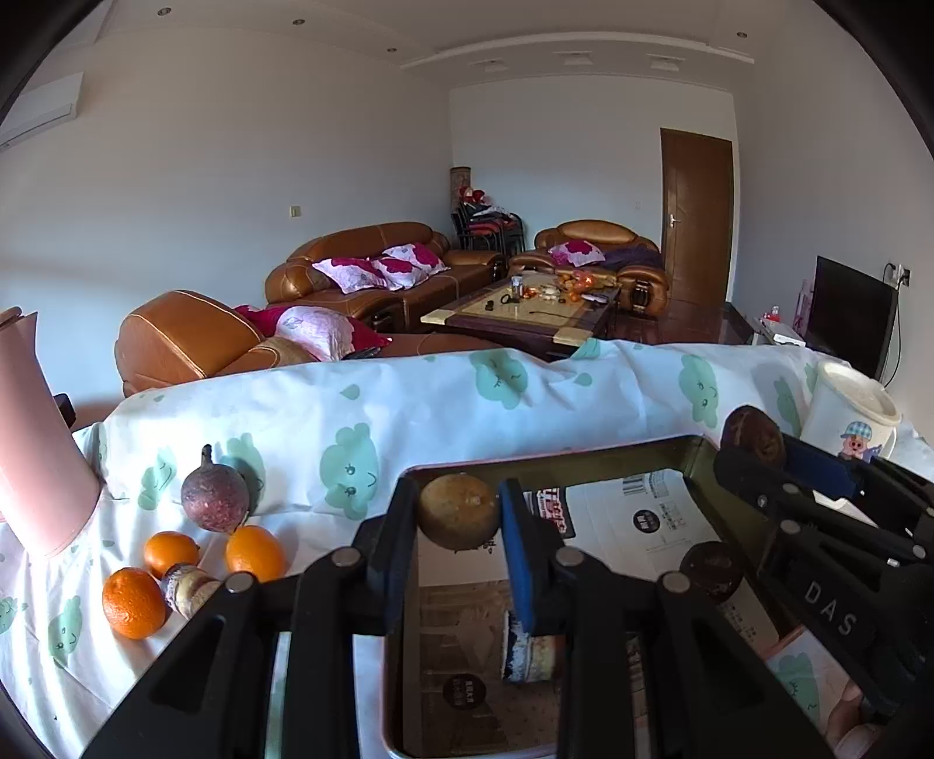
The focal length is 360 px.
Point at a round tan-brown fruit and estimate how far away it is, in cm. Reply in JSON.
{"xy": [459, 512], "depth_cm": 10.3}
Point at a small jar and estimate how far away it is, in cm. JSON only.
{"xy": [185, 587], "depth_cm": 13.0}
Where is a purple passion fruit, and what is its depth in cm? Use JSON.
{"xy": [215, 497], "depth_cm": 18.5}
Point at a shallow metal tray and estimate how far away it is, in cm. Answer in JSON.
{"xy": [584, 462], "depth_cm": 20.3}
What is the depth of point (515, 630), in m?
0.119
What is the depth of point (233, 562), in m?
0.157
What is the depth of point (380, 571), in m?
0.073
